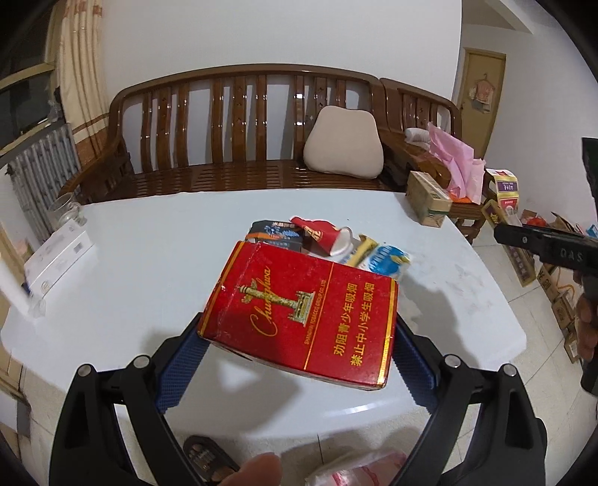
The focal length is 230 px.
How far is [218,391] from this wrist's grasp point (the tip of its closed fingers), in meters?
0.17

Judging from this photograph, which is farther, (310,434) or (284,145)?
(284,145)

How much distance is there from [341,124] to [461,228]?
93.3 cm

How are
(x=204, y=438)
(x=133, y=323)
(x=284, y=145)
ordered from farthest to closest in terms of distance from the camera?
(x=284, y=145)
(x=133, y=323)
(x=204, y=438)

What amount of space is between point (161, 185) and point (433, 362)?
1.30 m

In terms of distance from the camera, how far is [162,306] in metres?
0.28

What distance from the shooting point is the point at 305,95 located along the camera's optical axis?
1.11m

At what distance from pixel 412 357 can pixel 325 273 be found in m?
0.06

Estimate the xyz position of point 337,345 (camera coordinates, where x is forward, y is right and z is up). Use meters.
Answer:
(0.087, 0.016, -0.038)

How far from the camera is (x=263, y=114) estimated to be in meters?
1.09

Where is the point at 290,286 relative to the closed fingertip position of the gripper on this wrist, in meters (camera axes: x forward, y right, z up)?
(-0.029, -0.003, 0.019)

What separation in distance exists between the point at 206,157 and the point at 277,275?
1.39 metres

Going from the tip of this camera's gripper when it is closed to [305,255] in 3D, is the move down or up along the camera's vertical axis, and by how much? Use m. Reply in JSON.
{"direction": "up", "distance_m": 0.033}

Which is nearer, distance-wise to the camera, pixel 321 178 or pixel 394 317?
pixel 394 317

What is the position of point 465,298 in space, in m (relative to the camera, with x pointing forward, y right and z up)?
(0.310, 0.286, -0.079)

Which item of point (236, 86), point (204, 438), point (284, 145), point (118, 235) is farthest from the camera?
point (284, 145)

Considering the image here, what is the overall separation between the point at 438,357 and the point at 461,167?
1.26 m

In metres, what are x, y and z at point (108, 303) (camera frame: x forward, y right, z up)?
(0.263, -0.295, -0.080)

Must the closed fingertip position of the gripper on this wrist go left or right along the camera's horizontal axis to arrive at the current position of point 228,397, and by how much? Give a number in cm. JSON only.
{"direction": "left", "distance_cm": 7.4}

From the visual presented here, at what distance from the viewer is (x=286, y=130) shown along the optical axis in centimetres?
123.3

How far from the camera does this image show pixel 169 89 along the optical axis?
0.93 metres

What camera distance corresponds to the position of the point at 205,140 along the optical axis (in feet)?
3.87

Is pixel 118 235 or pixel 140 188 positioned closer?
pixel 118 235

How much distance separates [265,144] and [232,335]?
49.84 inches

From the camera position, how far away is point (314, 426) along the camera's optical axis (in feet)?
0.62

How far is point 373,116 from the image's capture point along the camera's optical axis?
107.4 cm

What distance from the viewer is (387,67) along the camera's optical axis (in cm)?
101.1
